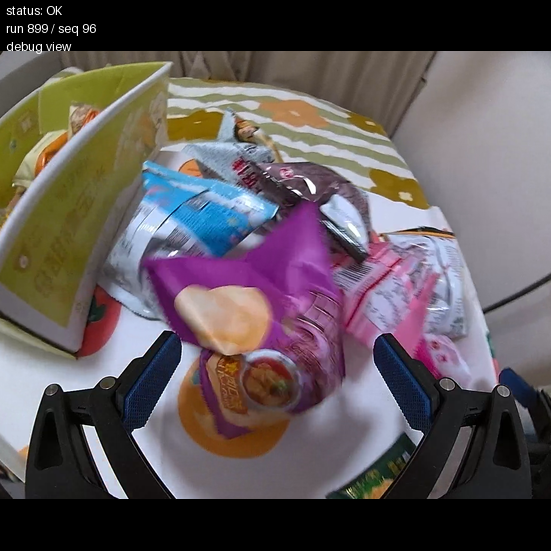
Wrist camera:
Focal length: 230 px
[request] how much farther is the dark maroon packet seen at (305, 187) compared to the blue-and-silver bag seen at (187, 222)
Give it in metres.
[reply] approx. 0.036 m
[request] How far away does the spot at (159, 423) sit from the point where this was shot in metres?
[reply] approx. 0.129 m
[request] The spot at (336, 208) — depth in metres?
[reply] approx. 0.169 m
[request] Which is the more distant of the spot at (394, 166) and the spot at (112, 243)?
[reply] the spot at (394, 166)
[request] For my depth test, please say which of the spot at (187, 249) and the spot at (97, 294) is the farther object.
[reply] the spot at (97, 294)
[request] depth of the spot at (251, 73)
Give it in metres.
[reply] approx. 0.886 m
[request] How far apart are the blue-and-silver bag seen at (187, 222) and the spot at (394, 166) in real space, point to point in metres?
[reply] approx. 0.889 m
